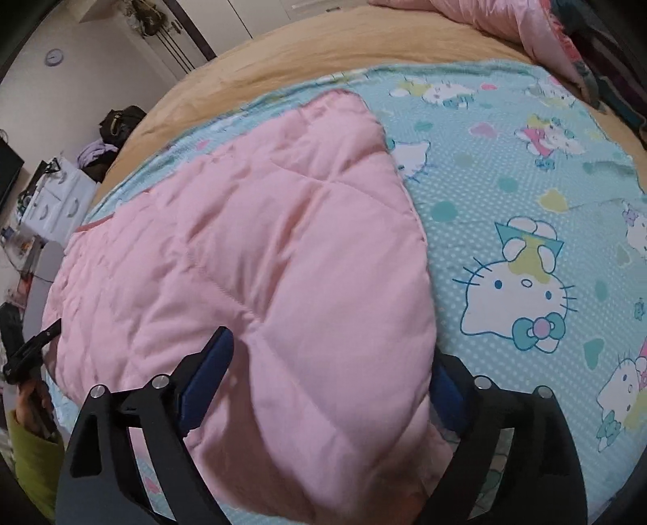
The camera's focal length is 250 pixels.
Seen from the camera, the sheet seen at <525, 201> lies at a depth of 16.2 centimetres.
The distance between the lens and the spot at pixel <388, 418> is 6.5 centimetres.
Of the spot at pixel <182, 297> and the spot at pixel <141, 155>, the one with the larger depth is the spot at pixel <141, 155>.
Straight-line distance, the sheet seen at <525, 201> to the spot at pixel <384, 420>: 21.8 centimetres.
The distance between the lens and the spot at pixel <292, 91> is 35.6 centimetres.
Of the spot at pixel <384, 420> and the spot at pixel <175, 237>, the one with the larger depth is the spot at pixel <175, 237>.
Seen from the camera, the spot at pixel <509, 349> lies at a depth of 12.7 centimetres.
